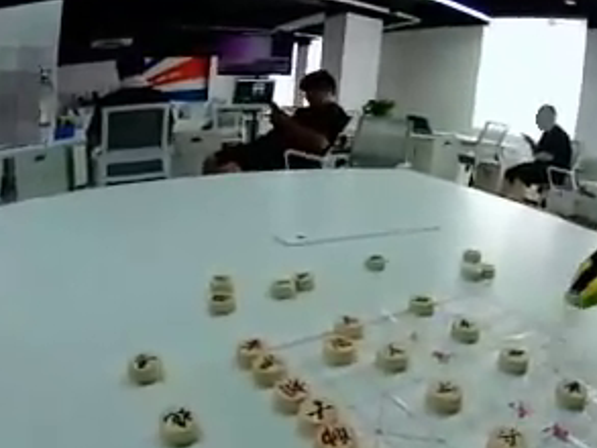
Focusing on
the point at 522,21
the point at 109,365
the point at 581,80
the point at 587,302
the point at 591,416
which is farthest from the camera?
the point at 522,21

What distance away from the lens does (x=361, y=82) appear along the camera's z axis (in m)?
6.169

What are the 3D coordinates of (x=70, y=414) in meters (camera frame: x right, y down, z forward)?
(-0.166, 0.124, 0.251)

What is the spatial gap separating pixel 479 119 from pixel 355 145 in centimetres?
270.1

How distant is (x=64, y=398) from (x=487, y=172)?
4.688 meters

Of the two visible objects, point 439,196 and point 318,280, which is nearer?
point 318,280

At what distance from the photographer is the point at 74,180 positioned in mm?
2925

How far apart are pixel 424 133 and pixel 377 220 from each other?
12.318 feet

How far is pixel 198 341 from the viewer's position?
0.354 meters

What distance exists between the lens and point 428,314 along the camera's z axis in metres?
0.409

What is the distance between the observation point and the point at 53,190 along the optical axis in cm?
276.6

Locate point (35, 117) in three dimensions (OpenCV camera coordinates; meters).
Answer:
(-2.274, -1.013, 3.146)

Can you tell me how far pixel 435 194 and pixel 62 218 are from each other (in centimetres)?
82.9

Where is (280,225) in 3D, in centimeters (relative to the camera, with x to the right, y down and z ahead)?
(-2.9, 0.1, 69.1)

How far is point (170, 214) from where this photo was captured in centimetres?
74.6

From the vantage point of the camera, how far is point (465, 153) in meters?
4.462

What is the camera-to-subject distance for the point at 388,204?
33.85 inches

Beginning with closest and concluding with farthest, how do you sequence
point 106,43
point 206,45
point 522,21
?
1. point 522,21
2. point 106,43
3. point 206,45

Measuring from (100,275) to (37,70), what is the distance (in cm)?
370.0

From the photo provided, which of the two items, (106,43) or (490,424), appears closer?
(490,424)

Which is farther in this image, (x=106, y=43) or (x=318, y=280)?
(x=106, y=43)

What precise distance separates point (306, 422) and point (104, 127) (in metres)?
2.629

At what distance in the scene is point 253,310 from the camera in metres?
0.412
